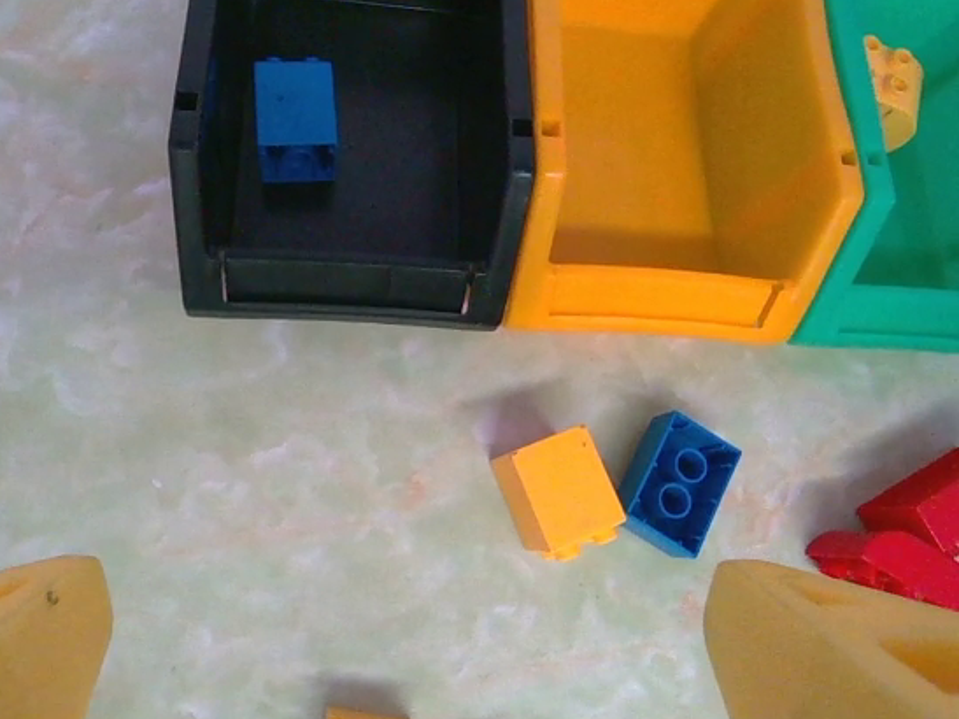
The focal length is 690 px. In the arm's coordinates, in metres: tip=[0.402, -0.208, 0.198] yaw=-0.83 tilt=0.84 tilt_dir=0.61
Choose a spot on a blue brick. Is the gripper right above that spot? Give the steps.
Blue brick: pixel (672, 488)
Where the gripper would land: (338, 557)
Offset right in the image ≈ 0.128 m
Offset up in the image ≈ 0.028 m
Image right, in the arm's axes = (cos(yaw), sin(yaw)) = (cos(-0.83), sin(-0.83)) = (0.675, -0.738)
Image up, in the arm's axes = (-sin(yaw), cos(yaw)) = (0.738, 0.675)
Move = offset right × image right + offset up × image up = 0.128 × (0.675, -0.738) + 0.028 × (0.738, 0.675) = (0.107, -0.076) m
New position = tip + move = (0.402, -0.208) + (0.107, -0.076) = (0.509, -0.284) m
Distance to move = √(0.107² + (-0.076)²) = 0.131 m
Lined up (within 0.02 m)? 0.131 ≥ 0.02, so no
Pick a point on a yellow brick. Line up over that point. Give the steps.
Yellow brick: pixel (556, 484)
Where the gripper would land: (338, 557)
Offset right in the image ≈ 0.076 m
Offset up in the image ≈ 0.027 m
Image right, in the arm's axes = (cos(yaw), sin(yaw)) = (cos(-0.83), sin(-0.83)) = (0.675, -0.738)
Image up, in the arm's axes = (-sin(yaw), cos(yaw)) = (0.738, 0.675)
Move = offset right × image right + offset up × image up = 0.076 × (0.675, -0.738) + 0.027 × (0.738, 0.675) = (0.071, -0.038) m
New position = tip + move = (0.402, -0.208) + (0.071, -0.038) = (0.473, -0.246) m
Distance to move = √(0.071² + (-0.038)²) = 0.081 m
Lined up before moving (within 0.02 m)? 0.081 ≥ 0.02, so no
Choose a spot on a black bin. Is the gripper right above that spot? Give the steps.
Black bin: pixel (411, 0)
Where the gripper would land: (338, 557)
Offset right in the image ≈ 0.022 m
Offset up in the image ≈ 0.254 m
Image right, in the arm's axes = (cos(yaw), sin(yaw)) = (cos(-0.83), sin(-0.83)) = (0.675, -0.738)
Image up, in the arm's axes = (-sin(yaw), cos(yaw)) = (0.738, 0.675)
Move = offset right × image right + offset up × image up = 0.022 × (0.675, -0.738) + 0.254 × (0.738, 0.675) = (0.202, 0.155) m
New position = tip + move = (0.402, -0.208) + (0.202, 0.155) = (0.604, -0.053) m
Distance to move = √(0.202² + 0.155²) = 0.255 m
Lined up (within 0.02 m)? 0.255 ≥ 0.02, so no
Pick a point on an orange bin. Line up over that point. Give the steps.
Orange bin: pixel (696, 202)
Where the gripper would land: (338, 557)
Offset right in the image ≈ 0.161 m
Offset up in the image ≈ 0.162 m
Image right, in the arm's axes = (cos(yaw), sin(yaw)) = (cos(-0.83), sin(-0.83)) = (0.675, -0.738)
Image up, in the arm's axes = (-sin(yaw), cos(yaw)) = (0.738, 0.675)
Move = offset right × image right + offset up × image up = 0.161 × (0.675, -0.738) + 0.162 × (0.738, 0.675) = (0.228, -0.009) m
New position = tip + move = (0.402, -0.208) + (0.228, -0.009) = (0.630, -0.217) m
Distance to move = √(0.228² + (-0.009)²) = 0.228 m
Lined up before moving (within 0.02 m)? 0.228 ≥ 0.02, so no
